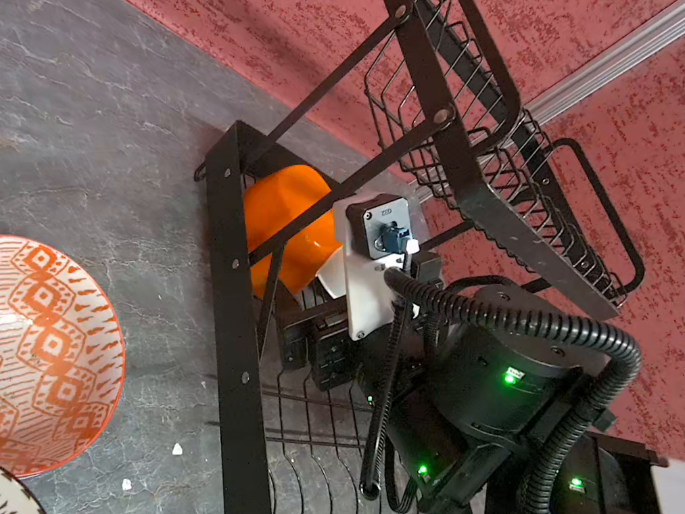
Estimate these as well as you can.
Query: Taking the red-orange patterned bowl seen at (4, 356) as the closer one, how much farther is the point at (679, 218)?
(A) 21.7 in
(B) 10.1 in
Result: (A)
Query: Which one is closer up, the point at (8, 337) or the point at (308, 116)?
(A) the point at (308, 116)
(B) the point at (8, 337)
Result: (B)
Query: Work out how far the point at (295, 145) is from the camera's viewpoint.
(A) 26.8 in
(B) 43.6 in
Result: (A)
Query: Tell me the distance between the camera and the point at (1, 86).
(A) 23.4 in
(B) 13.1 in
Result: (B)
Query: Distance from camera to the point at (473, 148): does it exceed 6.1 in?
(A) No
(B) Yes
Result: (B)
